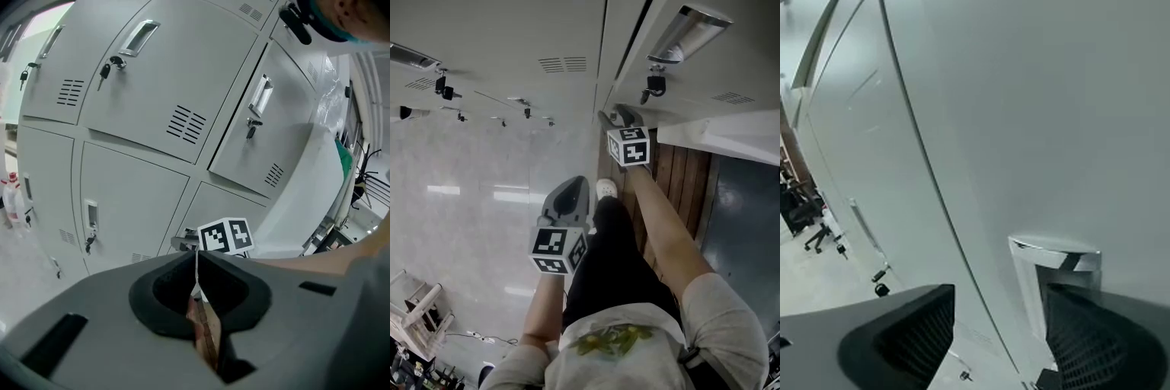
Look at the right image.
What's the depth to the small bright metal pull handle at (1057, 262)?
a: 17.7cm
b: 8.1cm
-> b
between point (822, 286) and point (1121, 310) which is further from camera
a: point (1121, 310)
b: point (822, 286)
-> b
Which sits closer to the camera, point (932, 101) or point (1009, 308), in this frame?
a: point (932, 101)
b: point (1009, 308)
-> a
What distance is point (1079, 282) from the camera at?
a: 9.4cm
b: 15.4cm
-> a
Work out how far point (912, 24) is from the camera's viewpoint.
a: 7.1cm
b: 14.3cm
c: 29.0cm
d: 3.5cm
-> a
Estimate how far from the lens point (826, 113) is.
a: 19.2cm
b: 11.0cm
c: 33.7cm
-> a
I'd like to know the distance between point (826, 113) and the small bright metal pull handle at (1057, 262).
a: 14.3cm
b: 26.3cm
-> b
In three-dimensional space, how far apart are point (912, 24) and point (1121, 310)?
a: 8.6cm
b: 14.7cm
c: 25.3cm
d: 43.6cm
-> b
